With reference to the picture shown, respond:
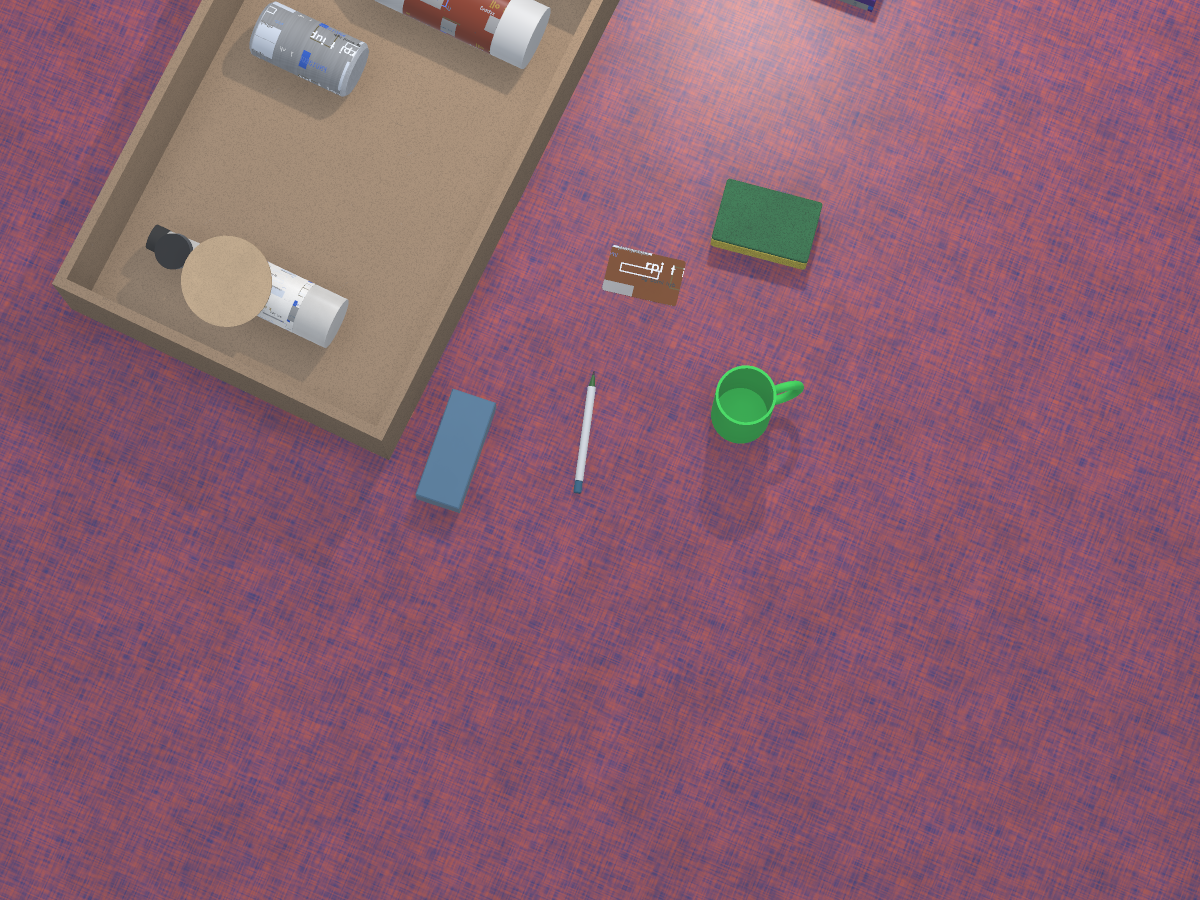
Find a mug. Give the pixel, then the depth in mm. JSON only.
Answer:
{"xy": [748, 403], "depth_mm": 3200}

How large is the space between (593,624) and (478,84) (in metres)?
0.635

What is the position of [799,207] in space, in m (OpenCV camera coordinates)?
(0.224, -0.273, 3.207)

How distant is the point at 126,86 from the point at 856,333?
2.886 ft

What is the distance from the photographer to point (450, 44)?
3.273m

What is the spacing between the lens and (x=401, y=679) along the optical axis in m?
3.146

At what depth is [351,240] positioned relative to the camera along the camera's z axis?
127.20 inches

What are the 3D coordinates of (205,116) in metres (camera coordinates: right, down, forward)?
(-0.450, -0.381, 3.256)

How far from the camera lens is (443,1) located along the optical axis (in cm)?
320.6

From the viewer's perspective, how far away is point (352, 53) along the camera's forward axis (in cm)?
320.3

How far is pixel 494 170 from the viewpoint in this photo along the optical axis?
324.7 cm

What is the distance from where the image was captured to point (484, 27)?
10.516ft

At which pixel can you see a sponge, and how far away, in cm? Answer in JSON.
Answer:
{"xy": [766, 224], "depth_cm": 320.3}

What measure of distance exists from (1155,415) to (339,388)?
0.917m

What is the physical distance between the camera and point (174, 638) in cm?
315.2

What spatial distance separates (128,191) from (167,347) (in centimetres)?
18.3
